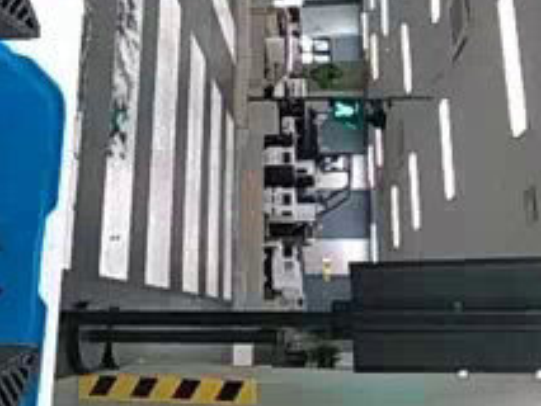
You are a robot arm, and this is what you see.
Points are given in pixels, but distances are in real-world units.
Determine the distance from the spot at column 483, row 123 to the spot at column 41, row 133.
Answer:
5.51 metres
Identify the one closer to the camera: the spot at column 257, row 323 or the spot at column 41, row 133.
Answer:
The spot at column 41, row 133
So which is further, the spot at column 252, row 102 or the spot at column 212, row 242?
Answer:
The spot at column 252, row 102
Give me the depth of the spot at column 364, row 392.
Answer:
2.32 metres
How far from the camera would you say the spot at column 483, row 123 is?
Answer:
5.47 metres
What's the depth to the spot at column 196, row 148?
Answer:
4.85 metres
